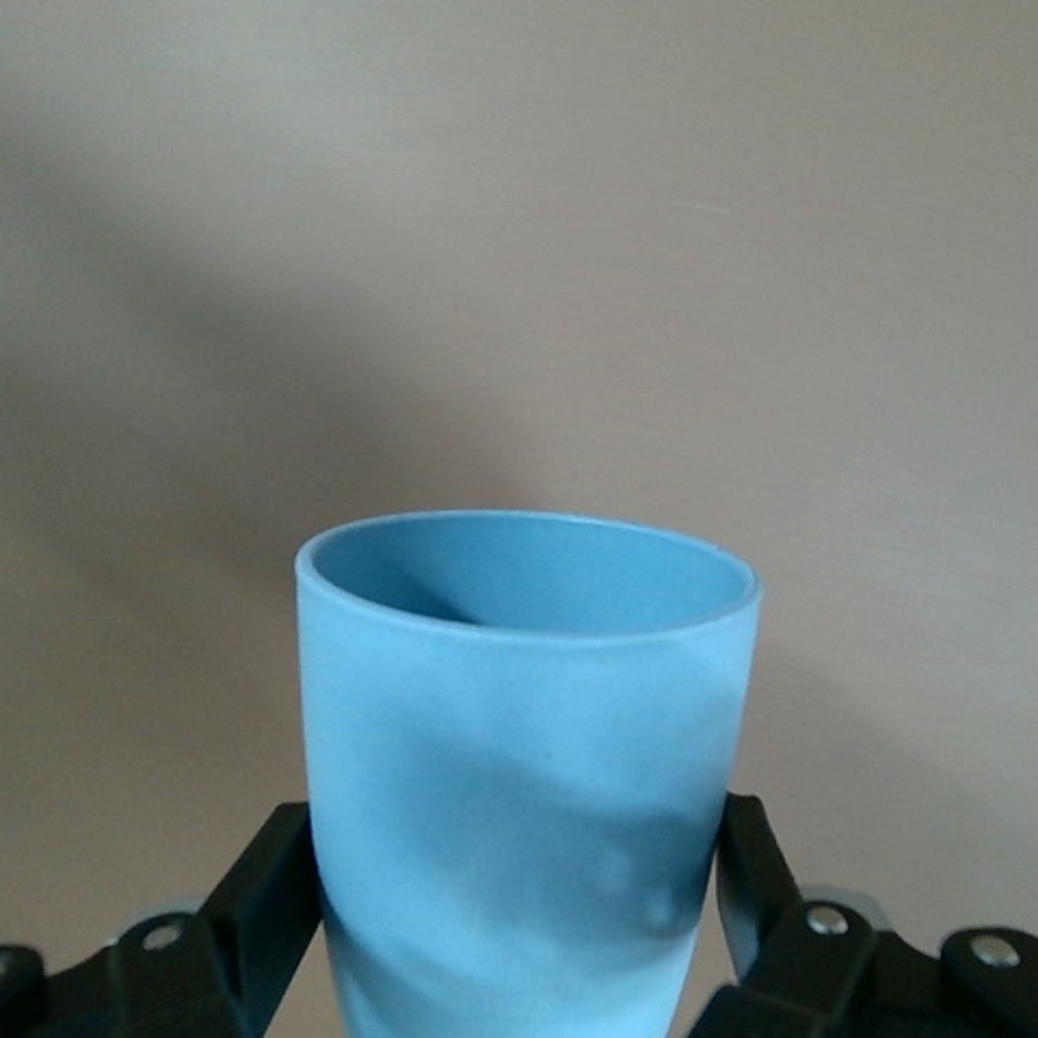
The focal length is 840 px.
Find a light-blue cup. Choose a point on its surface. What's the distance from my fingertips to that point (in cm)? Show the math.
Where the fingertips would meet: pixel (519, 827), depth ≈ 16.4 cm
Light-blue cup: pixel (522, 680), depth ≈ 11.5 cm
Forward = object depth - fingertip depth = 11.5 - 16.4 = -4.9 cm
Right of the fingertips ≈ 0.4 cm
Down from the fingertips ≈ -3.8 cm
Straight-line distance = sqrt(forward^2 + right^2 + down^2) = sqrt((-4.9)^2 + 0.4^2 + (-3.8)^2) = 6.2 cm
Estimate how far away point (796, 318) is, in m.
0.330
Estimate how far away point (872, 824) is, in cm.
34.9
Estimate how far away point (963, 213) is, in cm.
32.0
